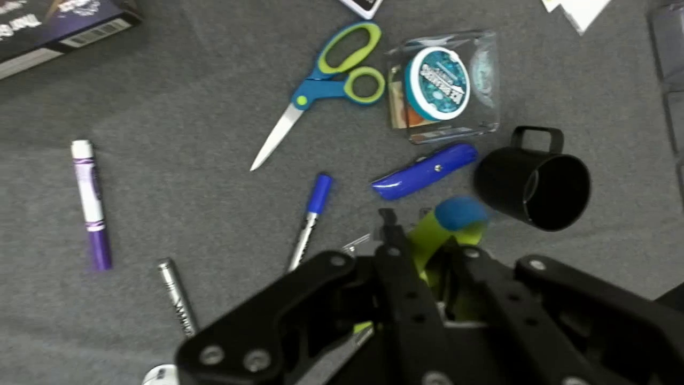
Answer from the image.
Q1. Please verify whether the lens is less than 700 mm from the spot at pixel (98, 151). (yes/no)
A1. Yes.

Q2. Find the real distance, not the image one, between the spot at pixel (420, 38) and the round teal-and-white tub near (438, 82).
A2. 49 mm.

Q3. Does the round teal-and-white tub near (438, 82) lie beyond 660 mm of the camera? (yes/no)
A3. No.

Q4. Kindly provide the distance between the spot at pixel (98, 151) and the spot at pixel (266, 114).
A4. 173 mm.

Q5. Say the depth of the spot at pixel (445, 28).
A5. 448 mm.

